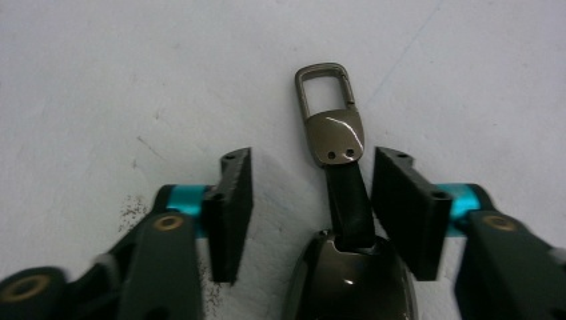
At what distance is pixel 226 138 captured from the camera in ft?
0.371

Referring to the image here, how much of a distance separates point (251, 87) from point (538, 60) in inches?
4.71

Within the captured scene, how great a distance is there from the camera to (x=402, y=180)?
0.075 m

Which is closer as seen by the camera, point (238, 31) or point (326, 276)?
point (326, 276)

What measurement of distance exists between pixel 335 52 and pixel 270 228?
0.251ft

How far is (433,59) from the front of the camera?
120mm

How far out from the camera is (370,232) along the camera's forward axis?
0.090 metres

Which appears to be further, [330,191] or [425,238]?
[330,191]

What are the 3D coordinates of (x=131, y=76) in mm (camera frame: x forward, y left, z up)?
(119, 62, 35)

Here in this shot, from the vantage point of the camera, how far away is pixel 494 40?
0.400 ft

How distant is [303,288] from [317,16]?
0.356 ft

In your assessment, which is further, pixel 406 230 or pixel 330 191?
pixel 330 191

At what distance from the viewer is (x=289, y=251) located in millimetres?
103

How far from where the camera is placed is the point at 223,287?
0.101 metres

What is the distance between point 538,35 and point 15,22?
22.5 centimetres

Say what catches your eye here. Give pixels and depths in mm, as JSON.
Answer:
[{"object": "key fob", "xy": [347, 266], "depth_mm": 86}]

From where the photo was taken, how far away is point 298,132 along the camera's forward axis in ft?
0.372

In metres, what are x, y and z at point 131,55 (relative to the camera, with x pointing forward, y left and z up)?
(0.121, 0.063, 0.044)
